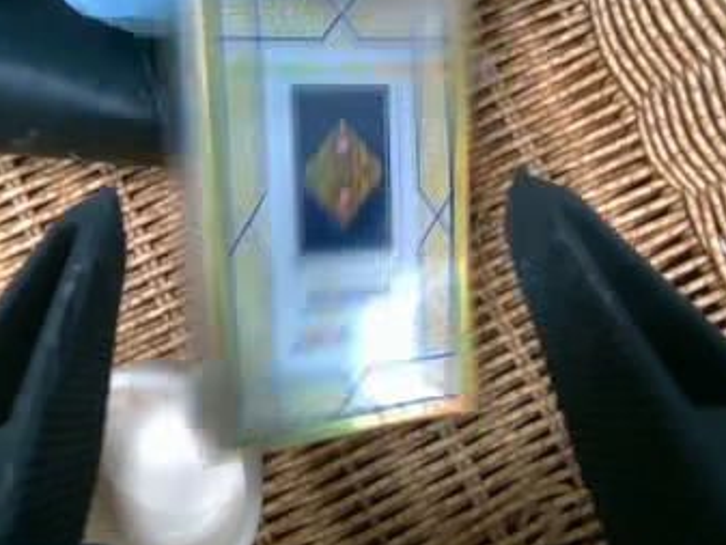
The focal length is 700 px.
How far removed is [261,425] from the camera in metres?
0.155

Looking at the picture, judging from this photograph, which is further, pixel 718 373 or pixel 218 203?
pixel 218 203

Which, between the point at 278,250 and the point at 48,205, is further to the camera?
the point at 48,205

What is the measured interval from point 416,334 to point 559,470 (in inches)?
2.97

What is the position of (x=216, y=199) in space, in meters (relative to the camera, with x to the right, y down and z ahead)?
(-0.031, -0.015, 0.143)

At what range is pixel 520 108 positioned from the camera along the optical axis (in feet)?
0.705

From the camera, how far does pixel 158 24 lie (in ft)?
0.479

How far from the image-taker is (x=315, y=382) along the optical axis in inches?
6.20

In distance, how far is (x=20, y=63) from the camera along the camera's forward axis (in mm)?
161

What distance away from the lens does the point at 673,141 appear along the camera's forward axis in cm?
20.7

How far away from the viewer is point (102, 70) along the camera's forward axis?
0.540 feet

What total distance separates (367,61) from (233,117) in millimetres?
33

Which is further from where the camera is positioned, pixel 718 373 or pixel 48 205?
pixel 48 205

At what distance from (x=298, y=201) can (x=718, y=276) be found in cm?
13.4

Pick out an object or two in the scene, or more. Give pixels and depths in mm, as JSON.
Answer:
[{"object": "box", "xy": [337, 253], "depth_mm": 155}]

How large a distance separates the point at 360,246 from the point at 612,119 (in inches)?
4.10

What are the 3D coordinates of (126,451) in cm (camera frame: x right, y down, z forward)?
(-6.2, 4.7, 17.8)

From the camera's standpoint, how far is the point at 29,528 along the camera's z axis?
6.8cm
